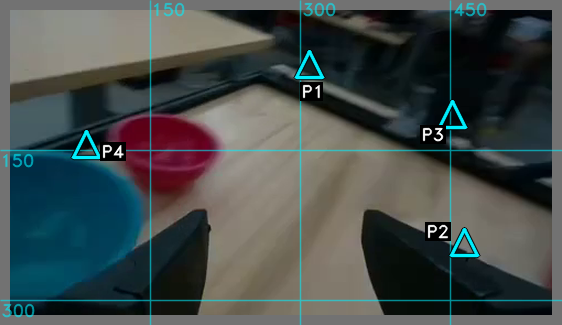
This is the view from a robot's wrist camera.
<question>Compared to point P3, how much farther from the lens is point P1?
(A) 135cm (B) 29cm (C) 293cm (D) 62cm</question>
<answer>C</answer>
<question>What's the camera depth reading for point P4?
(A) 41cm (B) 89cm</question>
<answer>A</answer>
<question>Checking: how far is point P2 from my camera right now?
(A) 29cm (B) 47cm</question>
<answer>B</answer>
